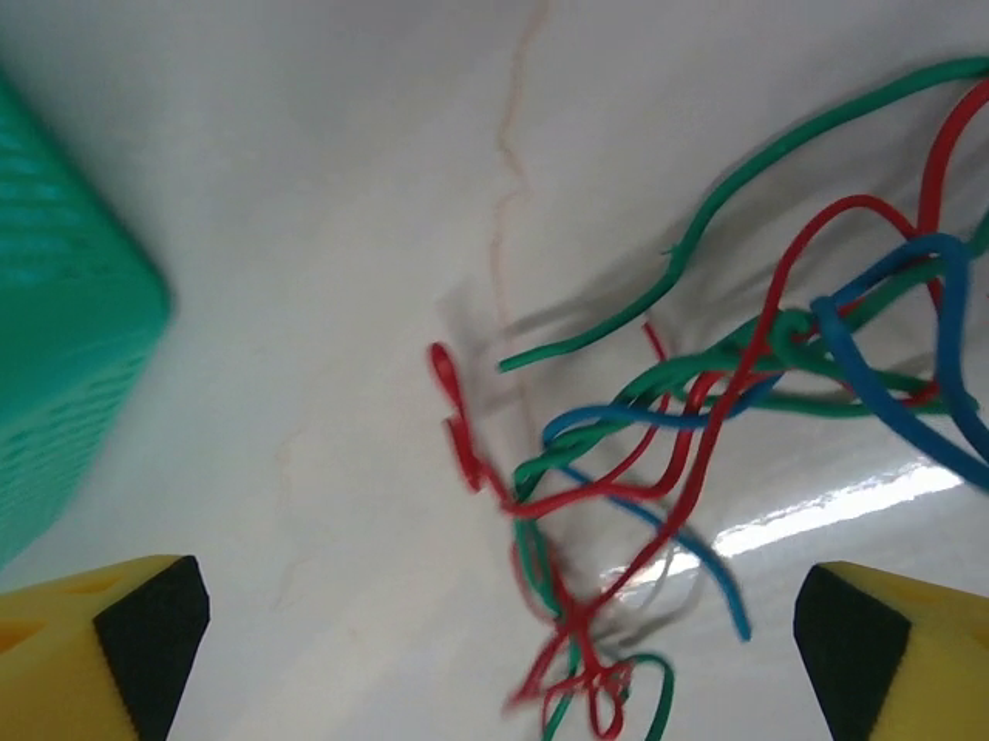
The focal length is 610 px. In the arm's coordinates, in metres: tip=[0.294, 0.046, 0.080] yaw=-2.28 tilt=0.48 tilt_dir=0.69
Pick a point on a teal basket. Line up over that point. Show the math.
Teal basket: pixel (84, 301)
Where the gripper would land: (623, 417)
Offset right in the image ≈ -0.155 m
Offset up in the image ≈ 0.019 m
Image right, in the arm's axes = (cos(yaw), sin(yaw)) = (cos(-2.28), sin(-2.28)) = (-0.651, -0.759)
Image up, in the arm's axes = (-sin(yaw), cos(yaw)) = (0.759, -0.651)
Move = offset right × image right + offset up × image up = -0.155 × (-0.651, -0.759) + 0.019 × (0.759, -0.651) = (0.115, 0.105) m
Target = tip + move = (0.294, 0.046) + (0.115, 0.105) = (0.409, 0.151) m
Distance to move = √(0.115² + 0.105²) = 0.156 m
Lined up before moving (within 0.02 m)? 0.156 ≥ 0.02, so no
